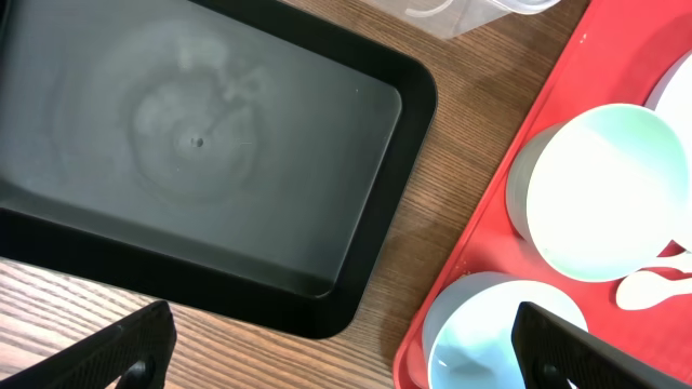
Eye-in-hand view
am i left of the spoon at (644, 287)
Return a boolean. true
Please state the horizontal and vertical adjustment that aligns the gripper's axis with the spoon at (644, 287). right by 252 mm, down by 127 mm
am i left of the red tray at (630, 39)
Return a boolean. true
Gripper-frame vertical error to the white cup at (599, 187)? down by 43 mm
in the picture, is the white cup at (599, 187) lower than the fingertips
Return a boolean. false
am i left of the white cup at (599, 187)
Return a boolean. true
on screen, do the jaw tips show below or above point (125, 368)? above
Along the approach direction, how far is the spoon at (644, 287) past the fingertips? ~158 mm
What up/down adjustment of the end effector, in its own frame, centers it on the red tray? up by 63 mm
